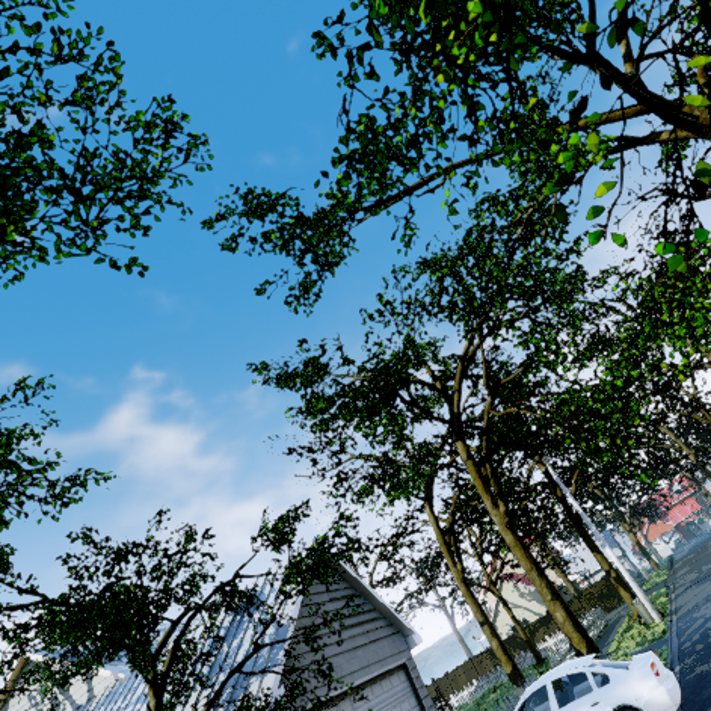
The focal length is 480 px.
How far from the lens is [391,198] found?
1223cm

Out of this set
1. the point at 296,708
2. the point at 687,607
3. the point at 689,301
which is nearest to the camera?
the point at 689,301

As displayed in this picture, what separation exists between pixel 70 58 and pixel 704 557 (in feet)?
155

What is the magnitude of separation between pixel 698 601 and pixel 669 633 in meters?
3.86

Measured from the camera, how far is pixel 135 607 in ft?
27.2

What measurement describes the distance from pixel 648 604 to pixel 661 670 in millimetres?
13968

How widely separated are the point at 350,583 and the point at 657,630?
12453 mm

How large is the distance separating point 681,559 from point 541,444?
49509mm

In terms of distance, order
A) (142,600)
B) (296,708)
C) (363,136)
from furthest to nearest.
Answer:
(296,708)
(142,600)
(363,136)

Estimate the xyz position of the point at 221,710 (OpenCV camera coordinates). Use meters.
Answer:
(-2.77, 7.42, 10.76)

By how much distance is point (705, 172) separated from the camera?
2399 millimetres

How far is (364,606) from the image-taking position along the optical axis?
48.1 ft

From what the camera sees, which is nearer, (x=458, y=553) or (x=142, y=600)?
(x=142, y=600)

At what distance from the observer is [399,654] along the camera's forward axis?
1447cm

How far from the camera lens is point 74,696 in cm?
1760

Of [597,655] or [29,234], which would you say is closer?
[29,234]

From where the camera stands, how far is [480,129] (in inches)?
200

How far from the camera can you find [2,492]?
10049 millimetres

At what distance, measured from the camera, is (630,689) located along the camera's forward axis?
339 inches

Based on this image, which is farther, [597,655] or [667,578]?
[667,578]

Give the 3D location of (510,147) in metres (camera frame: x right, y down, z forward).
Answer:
(1.60, -2.13, 4.73)

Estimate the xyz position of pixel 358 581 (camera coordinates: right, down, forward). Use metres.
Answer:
(0.16, 6.66, 14.73)

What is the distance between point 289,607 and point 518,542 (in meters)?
7.14
